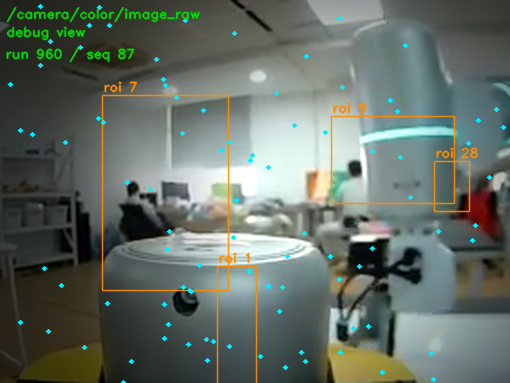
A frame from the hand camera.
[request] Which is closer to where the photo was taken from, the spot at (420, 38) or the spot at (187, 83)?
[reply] spot at (420, 38)
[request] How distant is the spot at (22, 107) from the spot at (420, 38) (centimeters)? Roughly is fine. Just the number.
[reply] 523
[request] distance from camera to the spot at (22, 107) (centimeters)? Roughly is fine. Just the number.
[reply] 433
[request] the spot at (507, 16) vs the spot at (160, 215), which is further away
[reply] spot at (160, 215)
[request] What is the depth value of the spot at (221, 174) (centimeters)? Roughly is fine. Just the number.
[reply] 560
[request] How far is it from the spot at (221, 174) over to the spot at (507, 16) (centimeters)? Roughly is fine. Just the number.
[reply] 431
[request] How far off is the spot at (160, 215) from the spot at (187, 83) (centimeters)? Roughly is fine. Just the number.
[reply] 200
